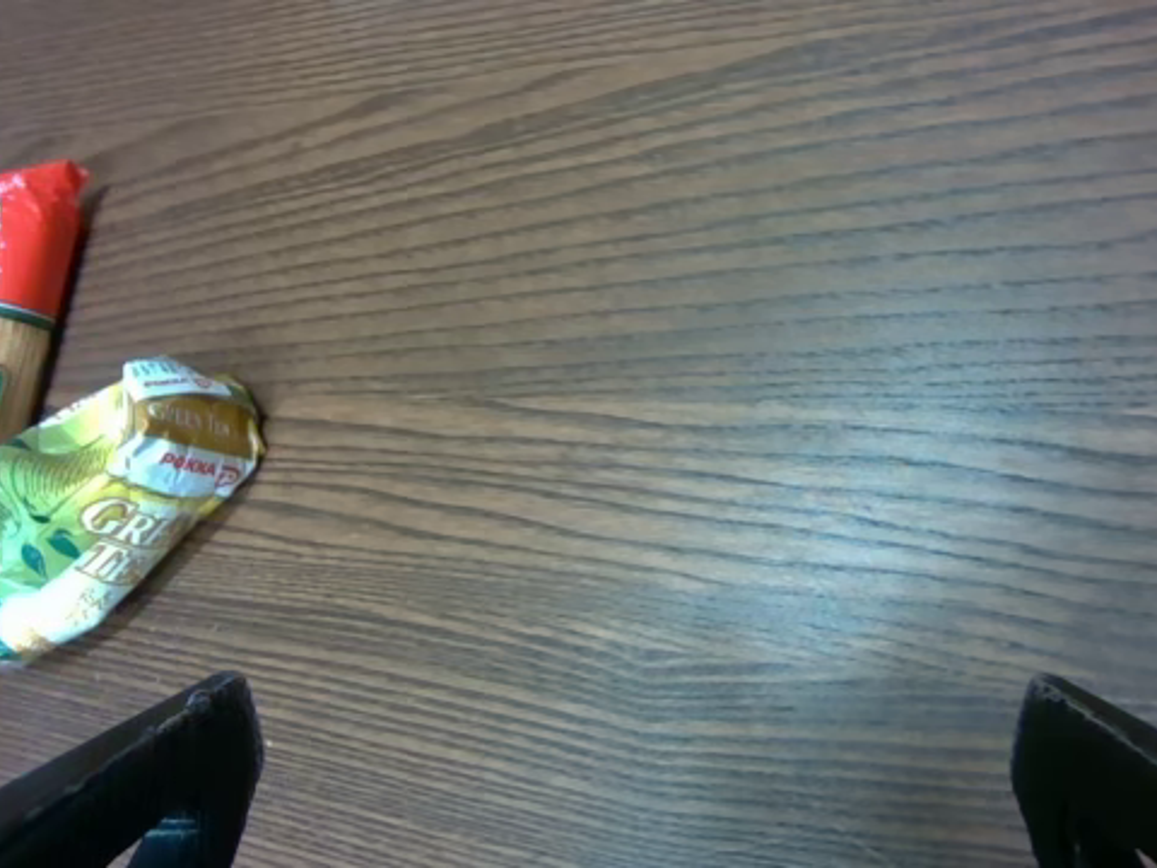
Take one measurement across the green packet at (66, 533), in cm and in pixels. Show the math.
Actual span ≈ 6.3 cm
Edges: (10, 442), (112, 606)
Span in the image = sqrt((112 - 10)^2 + (606 - 442)^2) = 193 px
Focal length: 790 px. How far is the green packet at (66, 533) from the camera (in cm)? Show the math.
Distance = focal length * actual span / span in the image = 790 * 6.3 / 193 = 25.8 cm
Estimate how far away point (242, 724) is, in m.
0.092
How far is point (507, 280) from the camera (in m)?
0.265
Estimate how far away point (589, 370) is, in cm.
24.9
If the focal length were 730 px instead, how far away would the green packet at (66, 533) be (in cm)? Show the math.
Distance = focal length * actual span / span in the image = 730 * 6.3 / 193 = 23.8 cm
